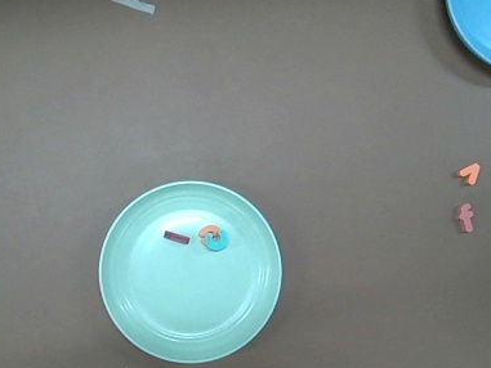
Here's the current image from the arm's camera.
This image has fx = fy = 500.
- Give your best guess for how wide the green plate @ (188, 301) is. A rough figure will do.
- ~20 centimeters
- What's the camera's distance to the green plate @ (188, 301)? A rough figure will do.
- ~56 centimeters
